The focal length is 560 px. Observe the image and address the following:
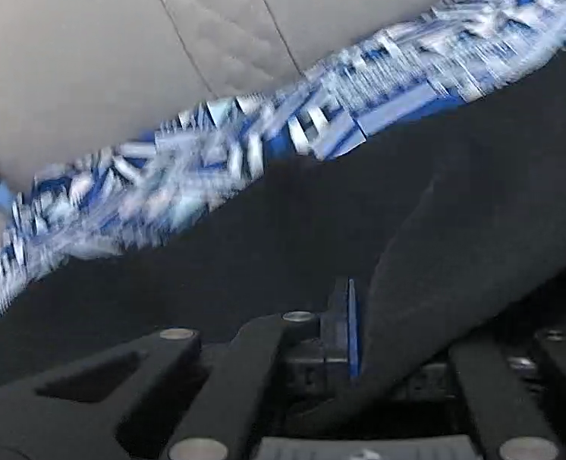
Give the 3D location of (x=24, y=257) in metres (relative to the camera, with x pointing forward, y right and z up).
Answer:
(0.432, -0.213, -0.028)

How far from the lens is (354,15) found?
453 millimetres

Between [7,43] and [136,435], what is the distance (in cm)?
55.3

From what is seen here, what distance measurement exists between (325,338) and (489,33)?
268 mm

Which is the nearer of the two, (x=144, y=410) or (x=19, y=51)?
(x=144, y=410)

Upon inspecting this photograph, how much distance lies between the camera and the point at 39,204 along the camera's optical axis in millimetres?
512

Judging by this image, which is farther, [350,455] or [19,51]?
[19,51]

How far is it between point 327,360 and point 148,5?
44.4 centimetres

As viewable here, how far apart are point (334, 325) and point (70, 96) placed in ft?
1.56

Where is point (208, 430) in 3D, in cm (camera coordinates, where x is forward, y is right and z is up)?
(6.7, -1.0, -2.5)

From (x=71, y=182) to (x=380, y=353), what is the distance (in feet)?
1.56

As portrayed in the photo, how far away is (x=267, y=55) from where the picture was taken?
47.1 cm

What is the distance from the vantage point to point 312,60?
0.47 m

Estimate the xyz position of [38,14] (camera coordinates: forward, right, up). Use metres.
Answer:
(0.491, -0.247, 0.199)

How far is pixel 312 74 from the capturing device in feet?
1.44

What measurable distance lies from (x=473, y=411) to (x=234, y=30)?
444 millimetres

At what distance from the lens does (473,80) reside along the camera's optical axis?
26.4cm

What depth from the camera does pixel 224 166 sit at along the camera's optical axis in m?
0.35

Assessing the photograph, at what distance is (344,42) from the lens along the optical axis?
1.520 feet

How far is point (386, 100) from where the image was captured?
0.30m
